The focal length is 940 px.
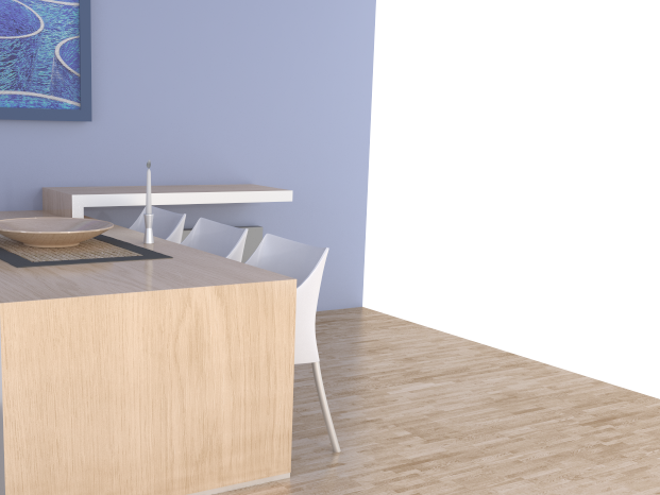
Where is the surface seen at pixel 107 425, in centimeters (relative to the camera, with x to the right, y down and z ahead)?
(-69, 55, 288)

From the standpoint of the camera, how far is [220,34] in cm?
551

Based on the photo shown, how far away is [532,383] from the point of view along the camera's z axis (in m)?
4.65

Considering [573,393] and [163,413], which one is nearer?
[163,413]

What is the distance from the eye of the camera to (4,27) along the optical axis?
187 inches

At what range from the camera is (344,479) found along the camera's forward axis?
3.32 metres

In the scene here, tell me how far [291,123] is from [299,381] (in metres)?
1.95

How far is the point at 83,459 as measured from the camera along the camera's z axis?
9.36 ft

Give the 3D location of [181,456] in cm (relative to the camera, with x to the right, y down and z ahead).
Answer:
(-49, 68, 305)

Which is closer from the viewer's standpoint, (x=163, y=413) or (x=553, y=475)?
(x=163, y=413)

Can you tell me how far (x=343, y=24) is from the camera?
599cm

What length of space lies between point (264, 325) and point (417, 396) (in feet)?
4.64

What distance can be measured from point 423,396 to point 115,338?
1902mm

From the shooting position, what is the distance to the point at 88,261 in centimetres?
339

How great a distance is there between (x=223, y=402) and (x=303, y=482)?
44cm

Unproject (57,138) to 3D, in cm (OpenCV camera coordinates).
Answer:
(-146, -58, 504)

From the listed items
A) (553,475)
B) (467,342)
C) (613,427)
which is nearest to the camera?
(553,475)

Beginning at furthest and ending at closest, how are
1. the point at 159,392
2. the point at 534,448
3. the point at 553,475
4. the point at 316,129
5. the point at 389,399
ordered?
1. the point at 316,129
2. the point at 389,399
3. the point at 534,448
4. the point at 553,475
5. the point at 159,392

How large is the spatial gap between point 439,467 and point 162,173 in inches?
106

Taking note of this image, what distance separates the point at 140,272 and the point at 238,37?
8.84 feet

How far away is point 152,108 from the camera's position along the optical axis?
17.5 ft

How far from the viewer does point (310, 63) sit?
5890mm

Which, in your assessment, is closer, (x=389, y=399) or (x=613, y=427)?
(x=613, y=427)
